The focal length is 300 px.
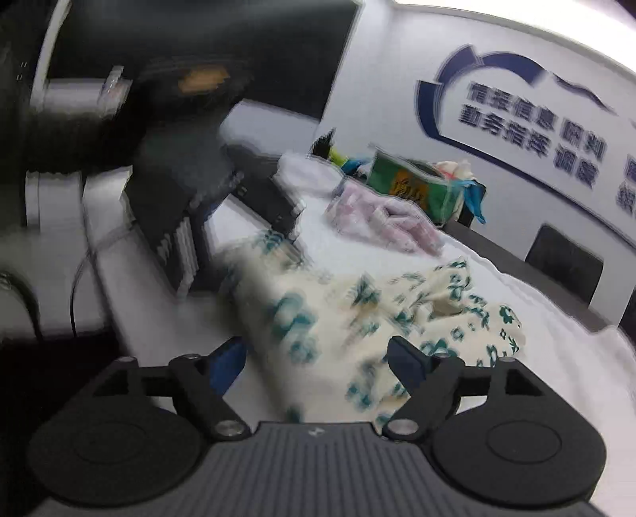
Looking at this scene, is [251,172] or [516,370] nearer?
[516,370]

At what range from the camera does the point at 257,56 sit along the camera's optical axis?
1813mm

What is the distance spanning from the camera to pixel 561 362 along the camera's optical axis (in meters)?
0.308

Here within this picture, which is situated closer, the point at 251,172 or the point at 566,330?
the point at 251,172

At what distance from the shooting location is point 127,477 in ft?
0.111

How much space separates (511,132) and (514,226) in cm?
83.6

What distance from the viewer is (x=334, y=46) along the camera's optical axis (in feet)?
7.116

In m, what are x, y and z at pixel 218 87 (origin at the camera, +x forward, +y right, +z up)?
(0.170, -0.071, 0.128)

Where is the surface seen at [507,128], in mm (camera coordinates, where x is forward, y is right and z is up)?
(1963, 1632, 1226)

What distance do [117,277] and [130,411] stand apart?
208 millimetres

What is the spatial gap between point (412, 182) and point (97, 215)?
0.767m

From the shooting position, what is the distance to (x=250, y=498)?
36mm

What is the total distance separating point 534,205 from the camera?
1.942m

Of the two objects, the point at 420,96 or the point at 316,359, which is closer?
the point at 316,359

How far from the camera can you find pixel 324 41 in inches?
81.66

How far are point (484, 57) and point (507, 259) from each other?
2.442m

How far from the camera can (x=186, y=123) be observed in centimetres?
17.6

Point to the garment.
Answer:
(358, 310)
